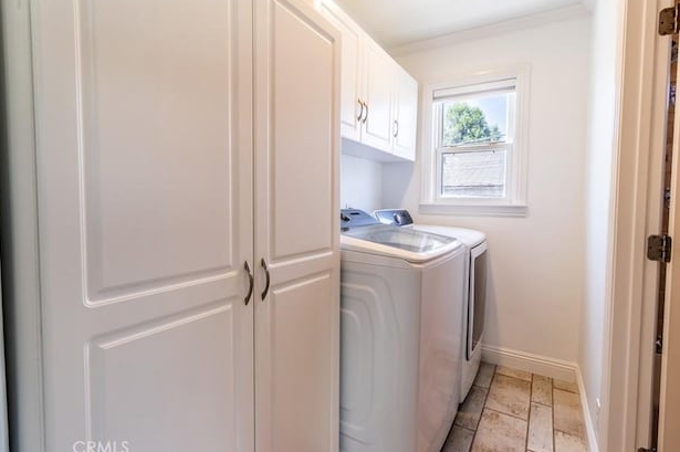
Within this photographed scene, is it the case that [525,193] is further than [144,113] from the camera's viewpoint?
Yes

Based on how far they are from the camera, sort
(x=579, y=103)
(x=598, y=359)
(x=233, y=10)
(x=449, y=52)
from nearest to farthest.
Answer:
(x=233, y=10), (x=598, y=359), (x=579, y=103), (x=449, y=52)

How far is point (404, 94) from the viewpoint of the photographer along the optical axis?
2.41 m

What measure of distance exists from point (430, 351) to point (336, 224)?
0.64 metres

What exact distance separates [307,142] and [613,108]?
1209 mm

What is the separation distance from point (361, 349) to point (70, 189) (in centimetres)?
113

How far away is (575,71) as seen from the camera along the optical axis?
216cm

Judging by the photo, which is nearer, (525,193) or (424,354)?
(424,354)

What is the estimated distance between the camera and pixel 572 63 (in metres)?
2.17

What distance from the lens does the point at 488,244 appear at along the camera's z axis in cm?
248

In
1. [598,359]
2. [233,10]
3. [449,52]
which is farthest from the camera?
[449,52]

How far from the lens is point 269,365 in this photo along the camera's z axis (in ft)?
3.45

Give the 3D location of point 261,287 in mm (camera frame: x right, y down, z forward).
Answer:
(-238, 188, 1011)

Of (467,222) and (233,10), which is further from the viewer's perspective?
(467,222)

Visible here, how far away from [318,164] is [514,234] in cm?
180

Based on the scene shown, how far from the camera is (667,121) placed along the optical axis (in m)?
1.15

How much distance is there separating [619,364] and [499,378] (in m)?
1.17

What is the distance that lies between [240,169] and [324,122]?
46cm

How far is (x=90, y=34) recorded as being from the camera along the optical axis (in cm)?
62

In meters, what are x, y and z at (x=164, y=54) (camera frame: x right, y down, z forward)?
(-0.39, -0.39, 0.74)

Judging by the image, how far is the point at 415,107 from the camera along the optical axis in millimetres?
2595

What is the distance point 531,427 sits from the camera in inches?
70.9

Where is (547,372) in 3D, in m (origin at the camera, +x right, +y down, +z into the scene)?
(1.44, 1.02, 2.31)
